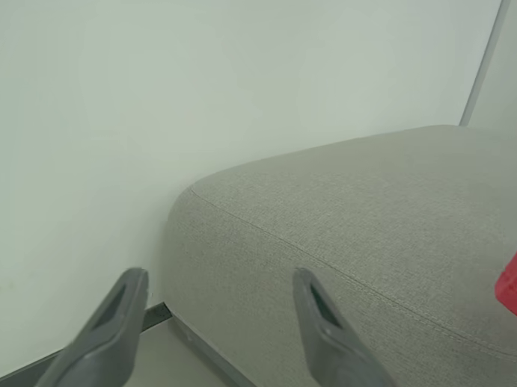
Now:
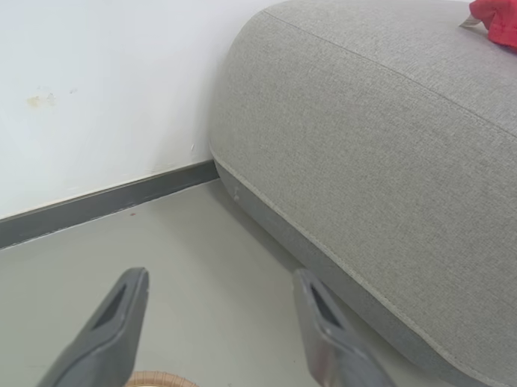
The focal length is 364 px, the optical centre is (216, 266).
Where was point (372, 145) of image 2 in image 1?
[281, 306]
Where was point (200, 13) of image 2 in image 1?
[138, 195]
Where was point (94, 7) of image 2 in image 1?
[43, 211]
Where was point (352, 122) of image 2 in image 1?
[263, 286]
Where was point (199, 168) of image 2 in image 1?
[158, 308]
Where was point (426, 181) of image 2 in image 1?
hidden
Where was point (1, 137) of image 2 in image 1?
out of view
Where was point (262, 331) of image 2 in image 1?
out of view
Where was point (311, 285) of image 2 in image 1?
on the gripper
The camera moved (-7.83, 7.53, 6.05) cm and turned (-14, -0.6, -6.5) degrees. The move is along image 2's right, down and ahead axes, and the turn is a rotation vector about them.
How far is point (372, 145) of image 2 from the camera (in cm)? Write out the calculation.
Match in image 1: (281, 306)
Lens distortion: small
Without the rotation = (281, 306) rotated by (14, 0.6, 6.5) degrees = (285, 224)
Disparity in x = 285 - 372 = -87 px
Pixels from centre = 285 - 216 = 69 px
Depth = (focal length · move right - pixels from centre · move ahead) / disparity = (364 · (-7.83) - 69 · 6.05) / (-87) = (-2850.12 - 417.45) / (-87) = -3267.57 / (-87) = 37.6 cm
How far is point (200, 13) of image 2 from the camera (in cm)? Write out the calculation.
Match in image 1: (138, 195)
Lens distortion: too large to triangulate
Estimated depth ≈ 48.9 cm
